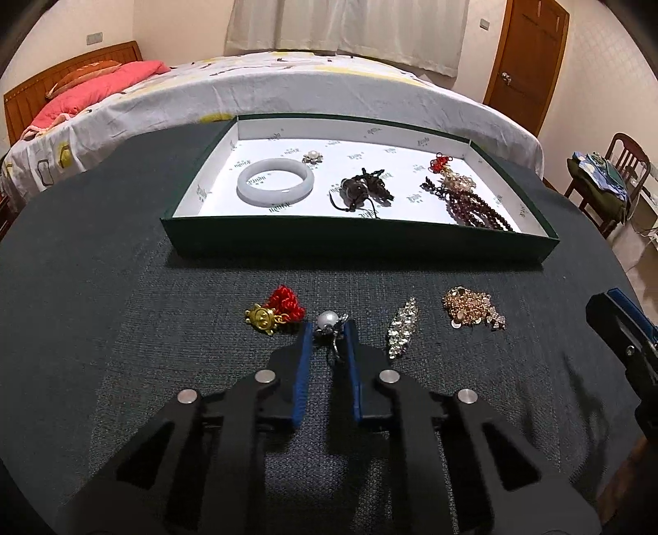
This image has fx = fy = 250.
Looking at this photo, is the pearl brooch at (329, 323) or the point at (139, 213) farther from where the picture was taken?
the point at (139, 213)
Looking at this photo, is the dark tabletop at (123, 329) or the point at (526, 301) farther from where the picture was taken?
the point at (526, 301)
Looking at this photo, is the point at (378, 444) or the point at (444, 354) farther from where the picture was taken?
the point at (444, 354)
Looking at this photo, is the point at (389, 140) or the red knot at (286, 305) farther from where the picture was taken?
the point at (389, 140)
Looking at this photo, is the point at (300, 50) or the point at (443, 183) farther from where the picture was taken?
the point at (300, 50)
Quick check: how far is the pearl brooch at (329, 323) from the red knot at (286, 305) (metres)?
0.024m
